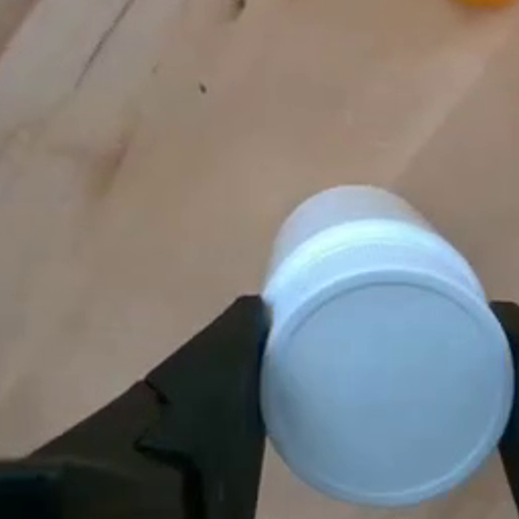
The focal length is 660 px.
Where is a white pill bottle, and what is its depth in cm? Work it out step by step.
Pixel: (382, 367)
Opposite edges: (267, 343), (510, 349)
Size in pixels = √((510 - 267)² + (349 - 343)²) = 243 px
True size ≈ 3.3 cm
Depth = focal length · true size / size in pixels = 660 · 3.3 / 243 = 9.0 cm
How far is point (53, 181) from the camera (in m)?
0.147
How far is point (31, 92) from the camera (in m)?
0.143
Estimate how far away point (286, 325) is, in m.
0.085
